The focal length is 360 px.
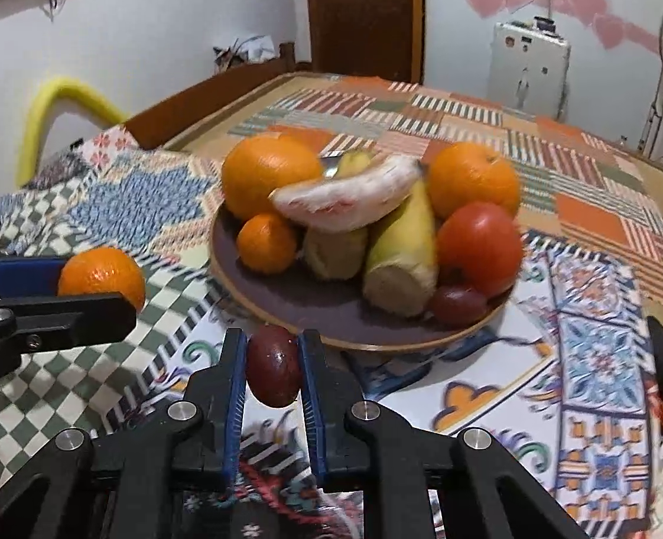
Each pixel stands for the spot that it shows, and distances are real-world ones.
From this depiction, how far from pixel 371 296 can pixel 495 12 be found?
203.9 cm

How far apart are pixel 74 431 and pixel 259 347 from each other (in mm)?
62

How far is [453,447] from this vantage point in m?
0.072

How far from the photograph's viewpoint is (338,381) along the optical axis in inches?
3.72

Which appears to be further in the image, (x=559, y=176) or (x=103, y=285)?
(x=559, y=176)

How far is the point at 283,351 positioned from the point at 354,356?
0.254 ft

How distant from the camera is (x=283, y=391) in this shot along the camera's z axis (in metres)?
0.105

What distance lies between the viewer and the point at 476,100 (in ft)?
3.580

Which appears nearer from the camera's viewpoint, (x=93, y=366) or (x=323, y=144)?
(x=93, y=366)

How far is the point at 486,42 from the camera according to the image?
5.142ft

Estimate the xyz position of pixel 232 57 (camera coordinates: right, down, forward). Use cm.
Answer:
(-47.8, -110.7, 162.5)

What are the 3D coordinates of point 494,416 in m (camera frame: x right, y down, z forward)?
(0.082, 0.071, 0.156)

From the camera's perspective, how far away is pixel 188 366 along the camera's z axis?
0.561 ft

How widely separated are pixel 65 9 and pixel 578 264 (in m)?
1.546

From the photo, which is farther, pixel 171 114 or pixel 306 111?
pixel 306 111

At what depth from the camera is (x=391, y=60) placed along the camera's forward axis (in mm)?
2349

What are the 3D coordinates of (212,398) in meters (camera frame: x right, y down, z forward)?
(-0.028, 0.032, 0.082)

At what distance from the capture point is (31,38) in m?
0.721

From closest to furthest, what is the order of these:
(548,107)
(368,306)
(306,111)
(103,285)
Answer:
(103,285) < (368,306) < (306,111) < (548,107)

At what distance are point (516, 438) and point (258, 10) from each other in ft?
8.255

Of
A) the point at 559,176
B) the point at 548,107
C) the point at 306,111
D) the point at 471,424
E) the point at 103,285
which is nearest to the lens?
the point at 103,285

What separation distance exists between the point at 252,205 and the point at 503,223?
0.139 m

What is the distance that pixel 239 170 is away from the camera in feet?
0.678
